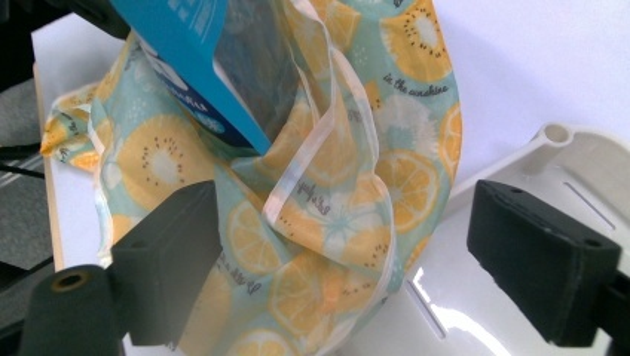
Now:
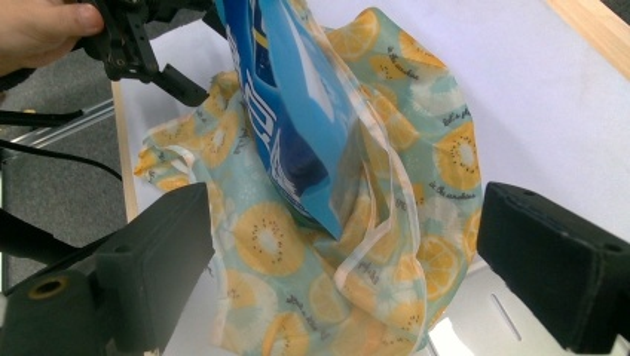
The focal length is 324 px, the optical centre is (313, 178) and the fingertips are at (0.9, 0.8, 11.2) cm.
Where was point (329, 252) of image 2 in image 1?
[255, 178]
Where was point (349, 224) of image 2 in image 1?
[281, 136]
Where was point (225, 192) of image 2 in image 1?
[115, 120]
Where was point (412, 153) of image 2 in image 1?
[357, 44]
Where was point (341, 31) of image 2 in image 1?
out of view
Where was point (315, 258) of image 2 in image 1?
[233, 183]
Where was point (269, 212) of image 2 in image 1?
[164, 128]
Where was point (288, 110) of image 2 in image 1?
out of view
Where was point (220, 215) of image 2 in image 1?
[109, 150]
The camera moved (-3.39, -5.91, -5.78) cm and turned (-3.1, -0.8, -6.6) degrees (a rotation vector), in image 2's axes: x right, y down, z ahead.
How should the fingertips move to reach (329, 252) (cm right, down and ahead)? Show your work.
Match in image 1: (255, 178)
Lens distortion: small
Without the rotation = (255, 178) rotated by (3.1, 0.8, 6.6) degrees = (261, 154)
Parallax in y = 154 - 252 = -98 px
Pixels from centre = 154 - 178 = -24 px
Depth = (focal length * move down - pixels from centre * move ahead) / parallax = (324 * (-5.91) - (-24) * (-5.78)) / (-98) = (-1914.84 - 138.72) / (-98) = -2053.56 / (-98) = 21.0 cm
Right of the camera = (x - centre x) * depth / focal length = (329 - 313) * 21.0 / 324 = 1.0 cm
Down from the camera = (y - centre y) * depth / focal length = (252 - 178) * 21.0 / 324 = 4.8 cm
From the fingertips = (right, down, depth) - fingertips = (1.0, 4.8, 21.0) - (0.9, 0.8, 11.2) = (0.1, 4.0, 9.8) cm
If I closed now, would that point be between the fingertips? no
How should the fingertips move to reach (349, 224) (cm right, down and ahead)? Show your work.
Match in image 1: (281, 136)
Lens distortion: small
Without the rotation = (281, 136) rotated by (3.1, 0.8, 6.6) degrees = (291, 115)
Parallax in y = 115 - 224 = -109 px
Pixels from centre = 115 - 178 = -63 px
Depth = (focal length * move down - pixels from centre * move ahead) / parallax = (324 * (-5.91) - (-63) * (-5.78)) / (-109) = (-1914.84 - 364.14) / (-109) = -2278.98 / (-109) = 20.9 cm
Right of the camera = (x - centre x) * depth / focal length = (349 - 313) * 20.9 / 324 = 2.3 cm
Down from the camera = (y - centre y) * depth / focal length = (224 - 178) * 20.9 / 324 = 3.0 cm
From the fingertips = (right, down, depth) - fingertips = (2.3, 3.0, 20.9) - (0.9, 0.8, 11.2) = (1.4, 2.2, 9.7) cm
If I closed now, would that point be between the fingertips? no
